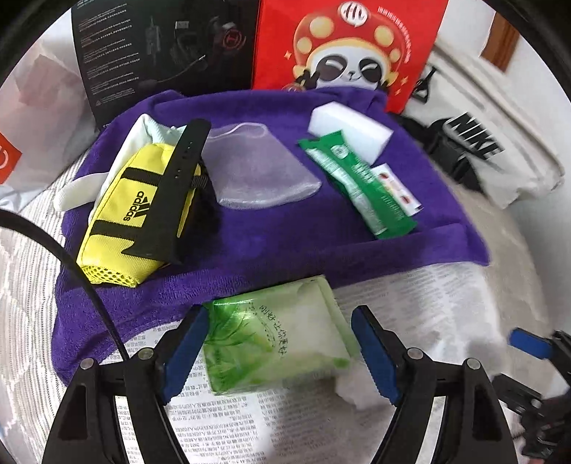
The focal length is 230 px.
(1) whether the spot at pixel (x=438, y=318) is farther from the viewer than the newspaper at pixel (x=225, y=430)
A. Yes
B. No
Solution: A
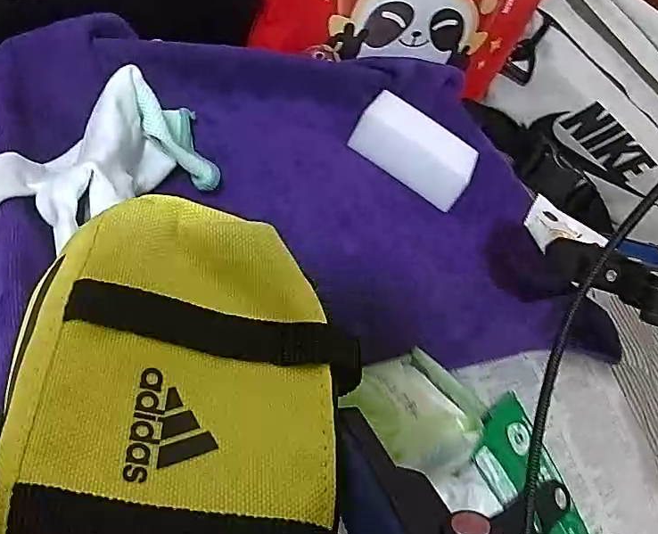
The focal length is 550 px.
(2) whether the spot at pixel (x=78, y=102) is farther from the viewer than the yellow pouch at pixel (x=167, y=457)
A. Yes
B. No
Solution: A
